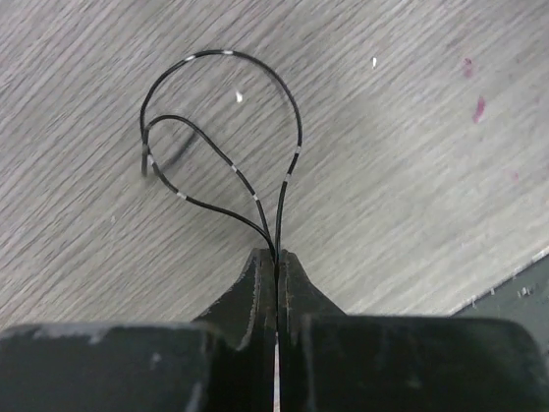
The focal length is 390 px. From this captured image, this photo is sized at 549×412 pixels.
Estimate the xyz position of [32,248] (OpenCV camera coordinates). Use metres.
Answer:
(-0.099, 0.017, 0.159)

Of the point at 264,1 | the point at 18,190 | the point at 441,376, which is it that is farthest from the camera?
the point at 18,190

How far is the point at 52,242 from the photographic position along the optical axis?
15.8cm

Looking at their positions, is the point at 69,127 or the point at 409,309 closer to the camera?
the point at 69,127

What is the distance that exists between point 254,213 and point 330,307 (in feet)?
0.228

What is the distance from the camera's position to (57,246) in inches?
6.25

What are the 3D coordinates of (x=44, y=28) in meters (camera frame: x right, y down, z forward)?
(-0.079, -0.061, 0.134)

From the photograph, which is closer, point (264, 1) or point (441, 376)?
point (441, 376)

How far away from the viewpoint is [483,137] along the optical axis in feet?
0.466

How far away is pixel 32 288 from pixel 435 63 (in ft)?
0.603

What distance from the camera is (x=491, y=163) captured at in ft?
0.476

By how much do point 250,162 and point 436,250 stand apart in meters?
0.084

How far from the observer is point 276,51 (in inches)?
5.31

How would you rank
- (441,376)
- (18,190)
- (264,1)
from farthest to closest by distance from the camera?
1. (18,190)
2. (264,1)
3. (441,376)

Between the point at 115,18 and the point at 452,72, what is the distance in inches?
4.66

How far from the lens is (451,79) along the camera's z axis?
13.6cm

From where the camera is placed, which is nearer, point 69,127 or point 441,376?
point 441,376

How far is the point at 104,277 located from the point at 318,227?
0.302 feet

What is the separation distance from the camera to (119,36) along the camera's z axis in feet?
0.440

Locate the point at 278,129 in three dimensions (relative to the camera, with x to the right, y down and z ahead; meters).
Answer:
(0.001, -0.028, 0.143)

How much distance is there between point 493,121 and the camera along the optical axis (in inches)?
5.53

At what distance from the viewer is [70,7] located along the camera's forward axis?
0.132 metres

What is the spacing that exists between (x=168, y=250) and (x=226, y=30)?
0.283ft
